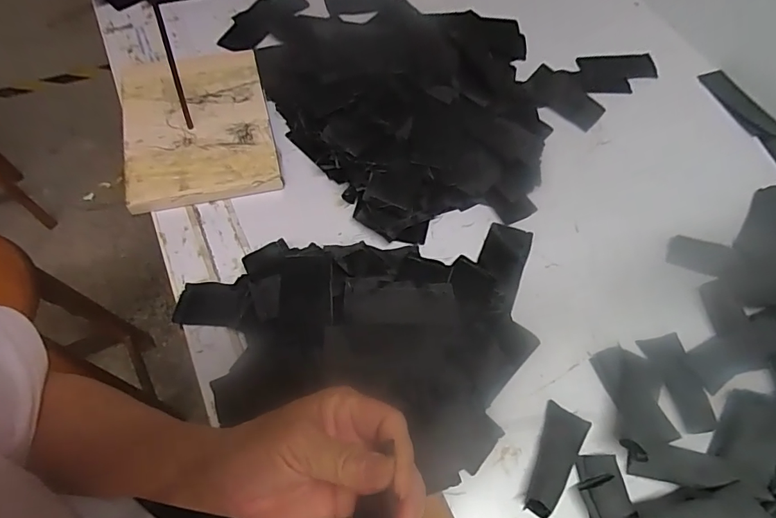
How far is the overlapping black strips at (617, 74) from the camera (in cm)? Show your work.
Edges: (579, 76), (657, 73)
Real size: about 12.1 cm
Size in the image = sqrt((657 - 579)^2 + (76 - 73)^2) = 78 px
Focal length: about 450 px
Distance from the camera = focal length * real size / size in the image = 450 * 12.1 / 78 = 69.8 cm
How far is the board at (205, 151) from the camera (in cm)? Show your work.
Edges: (123, 146), (270, 120)
Real size: about 20.2 cm
Size in the image = sqrt((270 - 123)^2 + (146 - 120)^2) = 149 px
Distance from the camera = focal length * real size / size in the image = 450 * 20.2 / 149 = 61.0 cm
